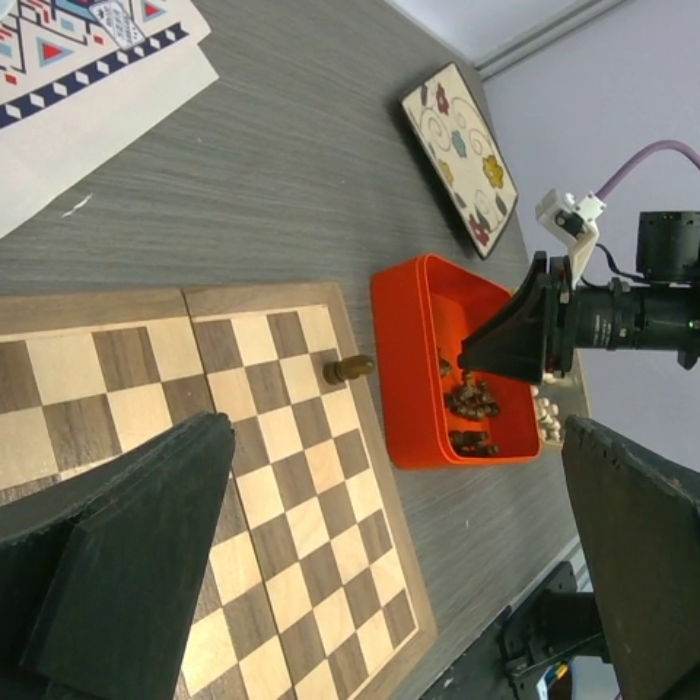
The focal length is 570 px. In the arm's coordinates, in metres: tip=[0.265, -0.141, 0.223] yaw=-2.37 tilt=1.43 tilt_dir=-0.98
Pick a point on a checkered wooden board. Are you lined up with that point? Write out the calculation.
Checkered wooden board: at (314, 605)
Spot straight below the gripper: (46, 515)
Offset right in the image ≈ 0.154 m
Offset up in the image ≈ -0.034 m
Image right, in the arm's axes = (cos(yaw), sin(yaw)) = (cos(-2.37), sin(-2.37)) = (-0.717, -0.697)
Image up, in the arm's axes = (-sin(yaw), cos(yaw)) = (0.697, -0.717)
Move = offset right × image right + offset up × image up = 0.154 × (-0.717, -0.697) + (-0.034) × (0.697, -0.717) = (-0.134, -0.083) m
New position = tip + move = (0.265, -0.141) + (-0.134, -0.083) = (0.131, -0.224) m
Length of the move = √((-0.134)² + (-0.083)²) = 0.158 m
Lined up (within 0.02 m)? 0.158 ≥ 0.02, so no
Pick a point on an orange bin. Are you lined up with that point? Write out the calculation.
Orange bin: at (409, 292)
Spot straight below the gripper: (46, 515)
Offset right in the image ≈ 0.221 m
Offset up in the image ≈ 0.214 m
Image right, in the arm's axes = (cos(yaw), sin(yaw)) = (cos(-2.37), sin(-2.37)) = (-0.717, -0.697)
Image up, in the arm's axes = (-sin(yaw), cos(yaw)) = (0.697, -0.717)
Move = offset right × image right + offset up × image up = 0.221 × (-0.717, -0.697) + 0.214 × (0.697, -0.717) = (-0.009, -0.307) m
New position = tip + move = (0.265, -0.141) + (-0.009, -0.307) = (0.256, -0.448) m
Length of the move = √((-0.009)² + (-0.307)²) = 0.307 m
Lined up (within 0.02 m)? 0.307 ≥ 0.02, so no
